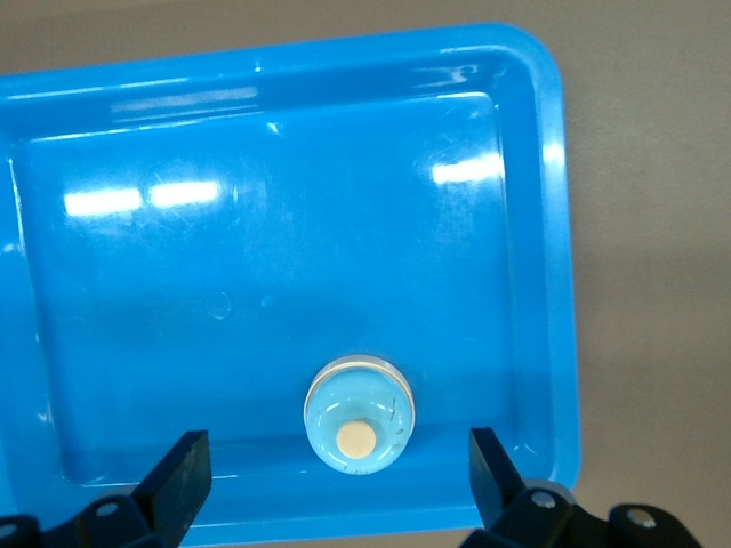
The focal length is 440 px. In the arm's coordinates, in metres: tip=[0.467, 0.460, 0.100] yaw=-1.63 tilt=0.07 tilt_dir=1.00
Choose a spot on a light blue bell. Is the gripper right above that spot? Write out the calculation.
Light blue bell: pixel (355, 414)
Going straight down, the gripper lands at: (354, 375)
Error right in the image: about 0.001 m
Error up in the image: about -0.017 m
Image right, in the arm's axes = (cos(yaw), sin(yaw)) = (cos(-1.63), sin(-1.63)) = (-0.059, -0.998)
Image up, in the arm's axes = (-sin(yaw), cos(yaw)) = (0.998, -0.059)
Move = error right * image right + error up * image up = 0.001 * (-0.059, -0.998) + (-0.017) * (0.998, -0.059) = (-0.017, 0.000) m
Goal = tip + move = (0.467, 0.460) + (-0.017, 0.000) = (0.450, 0.460) m
Length of the move = sqrt((-0.017)^2 + 0.000^2) = 0.017 m
Lined up (within 0.02 m)? 0.017 < 0.02, so yes
